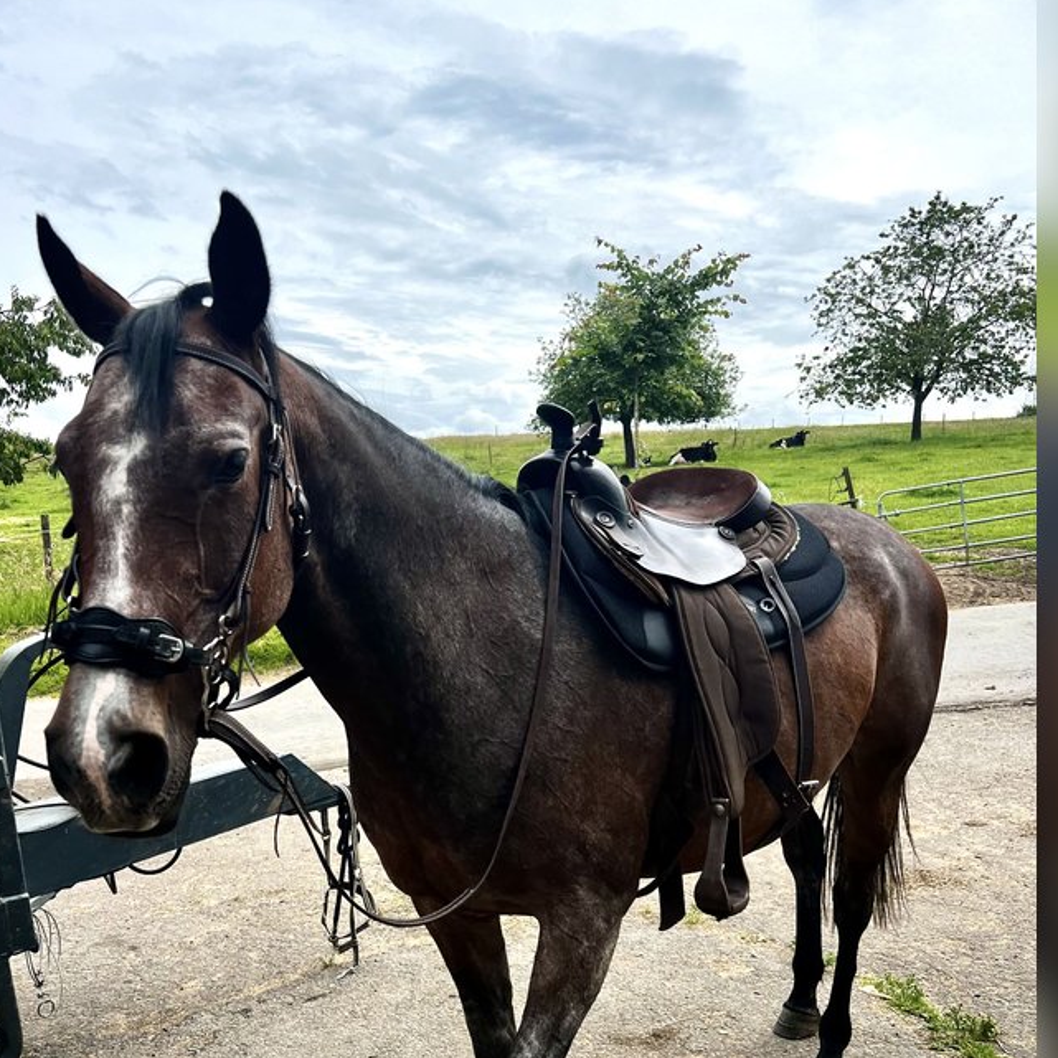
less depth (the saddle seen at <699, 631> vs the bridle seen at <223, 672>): The bridle
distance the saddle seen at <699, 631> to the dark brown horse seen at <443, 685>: 0.53 m
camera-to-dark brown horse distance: 1.92 m
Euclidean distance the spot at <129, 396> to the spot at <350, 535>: 0.39 m
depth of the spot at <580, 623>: 2.10 m
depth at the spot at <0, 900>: 2.43 m
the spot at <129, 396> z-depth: 1.62 m
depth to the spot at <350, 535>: 1.85 m
